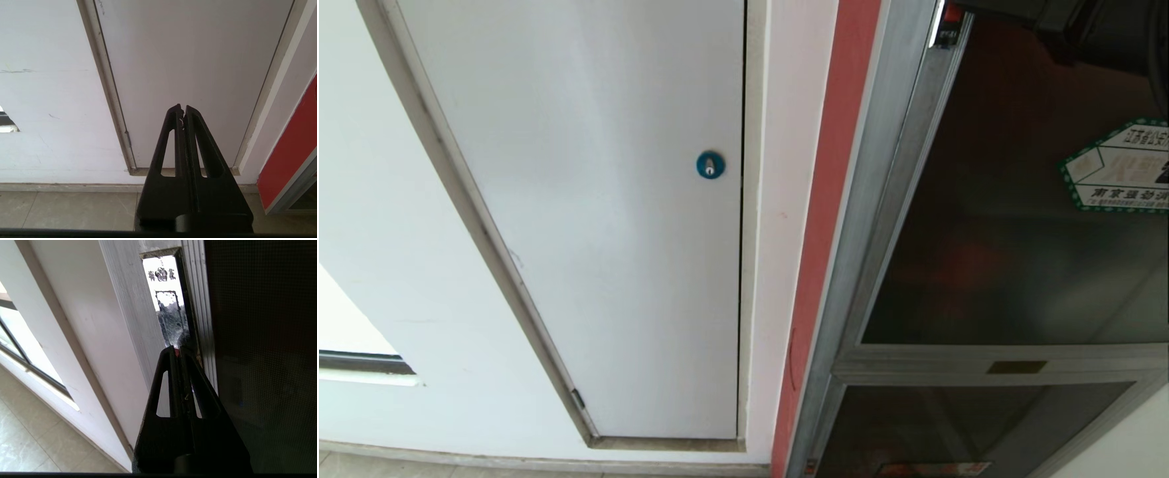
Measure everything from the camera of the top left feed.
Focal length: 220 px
Query: Estimate the distance that separates the tiled floor at [44, 212] and the white panel at [189, 66]. Report lengths in cm. Answer in JSON.
Result: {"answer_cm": 112.2}
Query: What's the depth of the tiled floor at [44, 212] in this frame, in cm? Answer in JSON.
Result: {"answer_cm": 119.4}
Query: camera to the point at [314, 132] distance pls
Report lengths in cm. Answer in JSON.
Result: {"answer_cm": 62.7}
Query: What's the depth of the point at [111, 155] in this frame, in cm? Answer in JSON.
Result: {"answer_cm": 99.5}
Query: Depth of the white panel at [189, 66] from the viewer, in cm? Answer in JSON.
Result: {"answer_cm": 67.5}
Query: How far does the point at [111, 155] sit from the point at [66, 94], in cm? Answer in JSON.
Result: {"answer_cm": 37.3}
